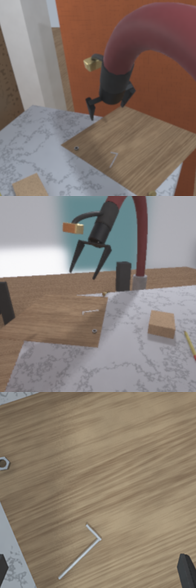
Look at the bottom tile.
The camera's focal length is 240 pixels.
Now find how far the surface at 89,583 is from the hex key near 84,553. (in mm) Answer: ~35 mm
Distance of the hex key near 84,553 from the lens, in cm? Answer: Estimated at 26.2 cm.
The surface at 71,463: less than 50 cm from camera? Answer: yes
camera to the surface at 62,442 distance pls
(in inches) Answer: Close to 10.5 in.
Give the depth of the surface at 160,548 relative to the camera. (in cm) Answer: I'd say 27.1 cm.
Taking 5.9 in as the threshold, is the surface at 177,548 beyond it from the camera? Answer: yes
